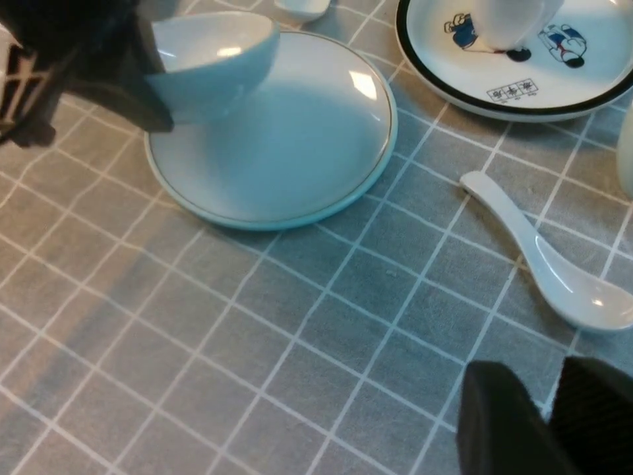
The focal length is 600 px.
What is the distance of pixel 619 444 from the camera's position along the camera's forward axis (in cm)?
10.2

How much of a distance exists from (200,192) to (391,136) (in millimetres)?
139

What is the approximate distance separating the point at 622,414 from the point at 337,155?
0.337 metres

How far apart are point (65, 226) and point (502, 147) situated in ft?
1.039

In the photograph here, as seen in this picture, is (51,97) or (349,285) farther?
(349,285)

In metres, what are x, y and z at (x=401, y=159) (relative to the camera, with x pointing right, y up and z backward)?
(0.061, 0.056, -0.432)

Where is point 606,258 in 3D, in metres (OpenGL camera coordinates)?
(0.186, -0.013, -0.387)

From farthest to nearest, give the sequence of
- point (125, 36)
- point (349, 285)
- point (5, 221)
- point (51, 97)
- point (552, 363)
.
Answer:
point (5, 221), point (349, 285), point (552, 363), point (125, 36), point (51, 97)

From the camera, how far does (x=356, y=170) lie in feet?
1.359

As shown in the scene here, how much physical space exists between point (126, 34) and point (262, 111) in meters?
0.145

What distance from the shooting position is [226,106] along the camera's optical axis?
378 mm

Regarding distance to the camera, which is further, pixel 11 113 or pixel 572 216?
pixel 572 216

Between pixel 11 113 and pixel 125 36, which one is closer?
pixel 11 113

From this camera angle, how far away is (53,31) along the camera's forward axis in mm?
287

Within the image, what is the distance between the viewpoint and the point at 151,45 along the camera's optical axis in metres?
0.340

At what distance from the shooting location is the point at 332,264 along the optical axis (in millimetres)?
396

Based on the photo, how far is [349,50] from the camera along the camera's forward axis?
0.464 metres

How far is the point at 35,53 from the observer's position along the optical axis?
29.3 cm

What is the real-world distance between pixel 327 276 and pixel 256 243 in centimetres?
5.4

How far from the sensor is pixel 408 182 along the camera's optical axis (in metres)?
0.422

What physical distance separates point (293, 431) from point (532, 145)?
0.261 m

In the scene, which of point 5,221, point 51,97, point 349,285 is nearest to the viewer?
point 51,97

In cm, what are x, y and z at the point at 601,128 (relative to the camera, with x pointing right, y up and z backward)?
(20.6, 7.8, -43.8)
